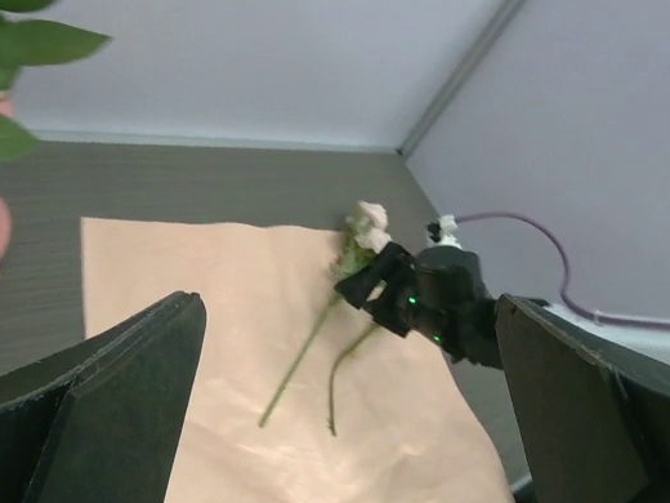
In terms of distance to the camera, between the spot at pixel (132, 18) and the spot at pixel (186, 449) the larger belongs to the spot at pixel (132, 18).
The spot at pixel (186, 449) lies at a distance from the spot at pixel (253, 351) of about 15.7 centimeters.
The 3D distance between the spot at pixel (132, 18) and the spot at pixel (311, 424) comes to 60.0 centimeters.
A straight line from the spot at pixel (278, 157) to the spot at pixel (74, 325) would be 49.6 centimeters long.
